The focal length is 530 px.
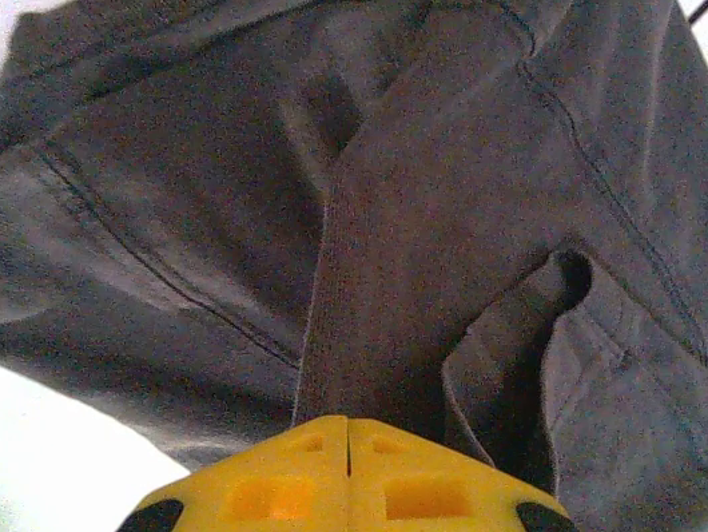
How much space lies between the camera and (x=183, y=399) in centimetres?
16.0

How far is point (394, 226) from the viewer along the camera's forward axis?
166 millimetres

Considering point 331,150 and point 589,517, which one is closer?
point 331,150

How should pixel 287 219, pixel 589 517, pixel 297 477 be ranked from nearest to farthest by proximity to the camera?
1. pixel 297 477
2. pixel 287 219
3. pixel 589 517

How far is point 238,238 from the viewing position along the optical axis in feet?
0.52

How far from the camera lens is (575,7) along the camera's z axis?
185mm

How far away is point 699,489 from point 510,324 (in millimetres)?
124

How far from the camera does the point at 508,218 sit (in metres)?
0.19

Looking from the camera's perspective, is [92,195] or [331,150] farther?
[331,150]

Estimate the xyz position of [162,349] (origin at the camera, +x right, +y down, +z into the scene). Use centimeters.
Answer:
(-5.8, 2.5, 15.7)

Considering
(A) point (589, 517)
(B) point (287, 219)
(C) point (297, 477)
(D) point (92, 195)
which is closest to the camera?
(C) point (297, 477)

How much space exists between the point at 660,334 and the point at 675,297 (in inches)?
0.73

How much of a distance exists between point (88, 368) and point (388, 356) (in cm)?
8.7

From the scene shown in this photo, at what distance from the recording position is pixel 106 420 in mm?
173

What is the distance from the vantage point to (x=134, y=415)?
0.16m

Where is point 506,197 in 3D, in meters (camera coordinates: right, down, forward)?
(0.054, -0.024, 0.188)

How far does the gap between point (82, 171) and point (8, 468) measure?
0.10 metres

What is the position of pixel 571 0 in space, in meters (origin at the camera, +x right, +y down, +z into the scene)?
(0.074, -0.091, 0.179)

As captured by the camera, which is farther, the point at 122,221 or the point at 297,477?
the point at 122,221

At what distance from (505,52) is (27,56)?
0.15 meters

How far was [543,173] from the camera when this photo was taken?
0.19 m

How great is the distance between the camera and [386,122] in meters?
0.17

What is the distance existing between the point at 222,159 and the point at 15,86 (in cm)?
6.0
